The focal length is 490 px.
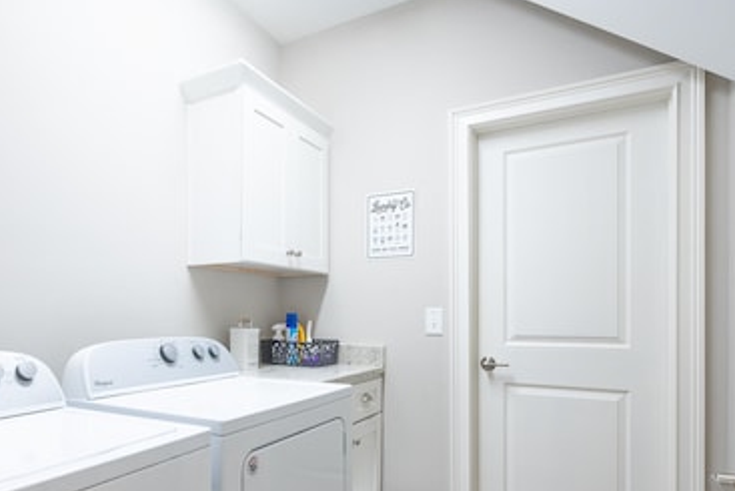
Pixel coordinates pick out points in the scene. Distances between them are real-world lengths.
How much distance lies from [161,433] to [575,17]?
2127mm

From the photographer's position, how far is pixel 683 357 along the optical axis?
205 cm

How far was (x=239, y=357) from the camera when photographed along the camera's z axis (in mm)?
2171

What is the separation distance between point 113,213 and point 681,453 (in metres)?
2.35

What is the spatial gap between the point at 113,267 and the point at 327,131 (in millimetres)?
1413

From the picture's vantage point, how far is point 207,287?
2173 mm

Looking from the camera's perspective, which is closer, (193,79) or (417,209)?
(193,79)

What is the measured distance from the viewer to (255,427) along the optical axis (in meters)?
1.13

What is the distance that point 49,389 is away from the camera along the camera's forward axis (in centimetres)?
114

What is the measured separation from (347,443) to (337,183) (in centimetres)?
150

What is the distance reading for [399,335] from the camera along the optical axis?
2467mm

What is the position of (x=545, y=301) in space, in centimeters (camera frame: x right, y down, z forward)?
(77, 27, 234)

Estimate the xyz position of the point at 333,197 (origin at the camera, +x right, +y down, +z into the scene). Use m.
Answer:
(-0.21, -0.24, 2.71)

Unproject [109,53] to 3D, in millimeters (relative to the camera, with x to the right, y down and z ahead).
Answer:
(-971, -706, 1781)

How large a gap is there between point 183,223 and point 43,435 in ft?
4.24

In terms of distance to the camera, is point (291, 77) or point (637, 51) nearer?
point (637, 51)

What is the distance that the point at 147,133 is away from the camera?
1918 mm

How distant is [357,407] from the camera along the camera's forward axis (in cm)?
216

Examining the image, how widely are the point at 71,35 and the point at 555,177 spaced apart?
2037mm

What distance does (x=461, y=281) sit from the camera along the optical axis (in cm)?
237

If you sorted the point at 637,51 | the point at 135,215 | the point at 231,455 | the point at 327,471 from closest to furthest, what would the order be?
the point at 231,455 < the point at 327,471 < the point at 135,215 < the point at 637,51

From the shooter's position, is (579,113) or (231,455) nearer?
(231,455)

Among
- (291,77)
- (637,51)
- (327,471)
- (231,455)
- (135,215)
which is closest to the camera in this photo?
(231,455)
